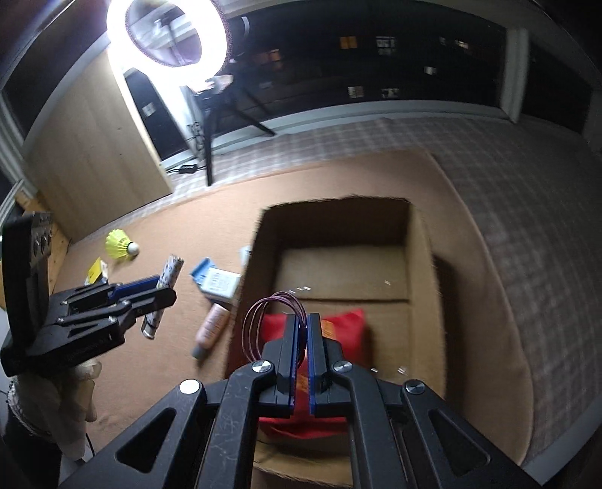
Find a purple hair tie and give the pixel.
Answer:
(263, 320)

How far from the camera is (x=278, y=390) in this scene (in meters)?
0.076

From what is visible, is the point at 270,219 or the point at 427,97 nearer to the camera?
the point at 270,219

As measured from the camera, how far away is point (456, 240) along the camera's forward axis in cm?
25.0

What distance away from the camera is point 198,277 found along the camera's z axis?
30.6cm

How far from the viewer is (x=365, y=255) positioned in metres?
0.264

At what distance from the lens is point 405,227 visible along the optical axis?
0.808 feet

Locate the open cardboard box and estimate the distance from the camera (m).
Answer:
[418,241], 0.218 m

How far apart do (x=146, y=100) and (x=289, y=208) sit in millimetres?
474

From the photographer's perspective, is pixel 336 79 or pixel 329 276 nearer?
pixel 329 276

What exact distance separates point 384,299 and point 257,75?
0.515 metres

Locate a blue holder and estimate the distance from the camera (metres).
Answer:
(199, 271), 0.312 metres

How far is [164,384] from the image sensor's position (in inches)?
9.33

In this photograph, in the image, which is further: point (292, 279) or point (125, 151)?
point (125, 151)

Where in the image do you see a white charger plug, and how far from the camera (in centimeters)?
(222,282), 26.4 centimeters

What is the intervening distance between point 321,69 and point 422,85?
0.841 ft

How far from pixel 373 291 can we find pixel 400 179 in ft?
0.641

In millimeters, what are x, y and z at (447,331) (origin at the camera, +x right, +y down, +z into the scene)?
(154, 74, 203)

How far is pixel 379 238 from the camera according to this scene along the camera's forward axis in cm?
26.9

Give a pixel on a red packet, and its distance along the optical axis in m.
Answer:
(339, 324), 0.198 m

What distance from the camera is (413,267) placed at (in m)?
0.230

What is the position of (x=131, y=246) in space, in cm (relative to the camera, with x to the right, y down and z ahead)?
(-33.0, -2.9, 36.2)

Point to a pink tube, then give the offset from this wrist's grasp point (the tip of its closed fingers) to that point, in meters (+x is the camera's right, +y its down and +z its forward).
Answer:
(213, 325), offset (-0.104, 0.038, 0.119)
